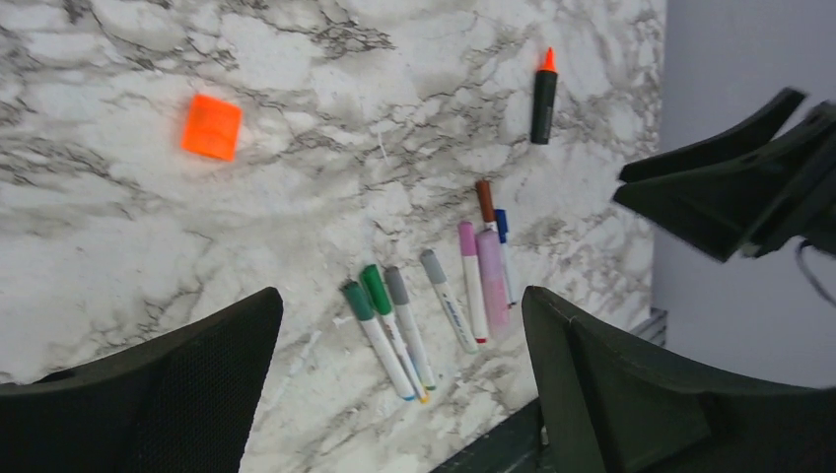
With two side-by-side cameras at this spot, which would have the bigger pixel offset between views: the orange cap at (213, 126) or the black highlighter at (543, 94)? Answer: the orange cap
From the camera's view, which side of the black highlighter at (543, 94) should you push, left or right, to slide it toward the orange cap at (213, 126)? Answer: right
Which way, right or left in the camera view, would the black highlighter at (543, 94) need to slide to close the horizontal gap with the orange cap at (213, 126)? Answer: left
